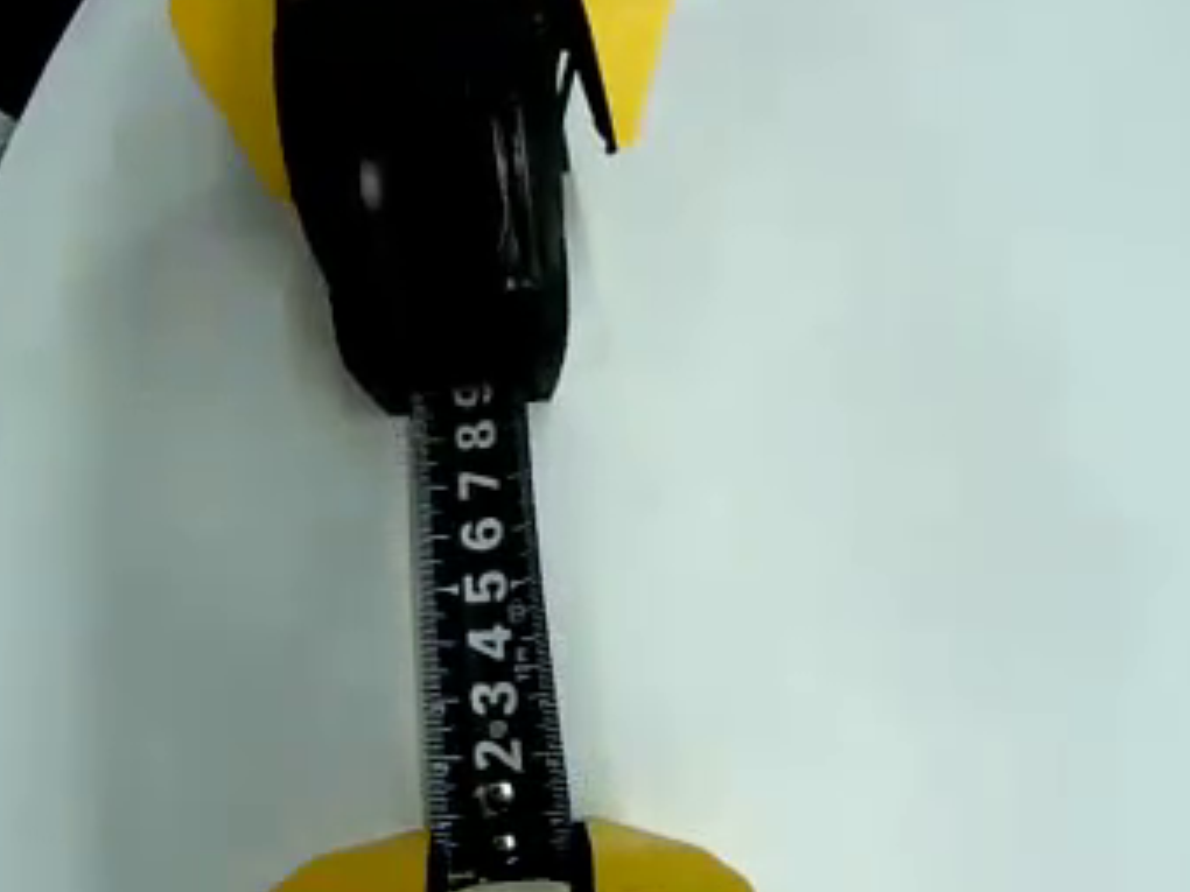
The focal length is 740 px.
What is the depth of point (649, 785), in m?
0.128
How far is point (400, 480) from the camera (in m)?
0.152
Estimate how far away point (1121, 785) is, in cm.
11.3
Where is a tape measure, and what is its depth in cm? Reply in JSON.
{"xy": [495, 795], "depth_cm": 11.8}
